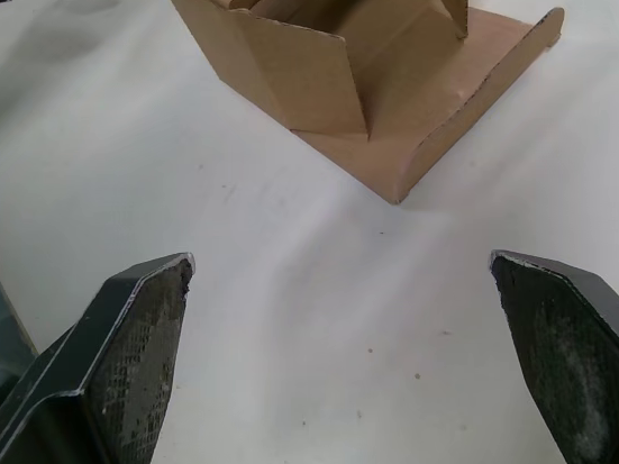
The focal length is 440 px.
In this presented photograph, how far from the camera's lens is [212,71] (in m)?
0.228

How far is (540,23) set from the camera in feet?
0.527

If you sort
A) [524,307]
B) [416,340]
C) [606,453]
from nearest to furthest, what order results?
[606,453] → [524,307] → [416,340]

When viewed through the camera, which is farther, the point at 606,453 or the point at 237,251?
the point at 237,251

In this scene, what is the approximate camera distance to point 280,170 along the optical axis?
7.24 inches

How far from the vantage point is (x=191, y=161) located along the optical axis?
0.206 metres

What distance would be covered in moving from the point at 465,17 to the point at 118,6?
0.234 meters

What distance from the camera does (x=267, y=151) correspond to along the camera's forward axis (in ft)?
0.626

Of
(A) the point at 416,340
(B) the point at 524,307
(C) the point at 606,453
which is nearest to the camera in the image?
(C) the point at 606,453

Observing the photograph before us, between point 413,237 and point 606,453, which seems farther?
point 413,237

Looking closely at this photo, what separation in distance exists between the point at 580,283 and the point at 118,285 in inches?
3.09

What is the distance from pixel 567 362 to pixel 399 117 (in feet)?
0.427

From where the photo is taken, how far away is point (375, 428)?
12.9cm

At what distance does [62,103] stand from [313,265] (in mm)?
209

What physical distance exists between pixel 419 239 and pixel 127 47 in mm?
225

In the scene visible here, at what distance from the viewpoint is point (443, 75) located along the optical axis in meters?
0.182

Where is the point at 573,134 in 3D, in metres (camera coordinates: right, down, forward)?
(0.091, -0.033, 0.147)

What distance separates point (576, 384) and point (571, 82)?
0.130m

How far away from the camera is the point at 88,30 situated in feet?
0.973

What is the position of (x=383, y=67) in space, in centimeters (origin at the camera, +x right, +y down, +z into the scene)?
(3.3, -7.3, 19.5)

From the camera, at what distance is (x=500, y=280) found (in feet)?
0.323

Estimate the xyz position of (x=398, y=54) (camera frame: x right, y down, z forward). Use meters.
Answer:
(0.040, -0.079, 0.195)

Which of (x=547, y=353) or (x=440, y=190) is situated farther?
(x=440, y=190)
